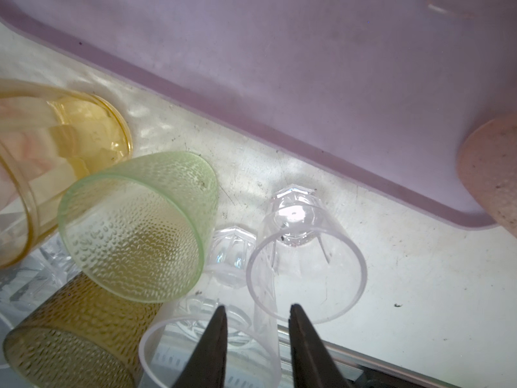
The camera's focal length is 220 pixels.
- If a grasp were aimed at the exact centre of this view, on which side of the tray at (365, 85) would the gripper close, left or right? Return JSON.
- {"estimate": "left"}
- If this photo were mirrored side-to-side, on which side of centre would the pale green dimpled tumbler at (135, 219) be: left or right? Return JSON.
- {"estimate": "right"}
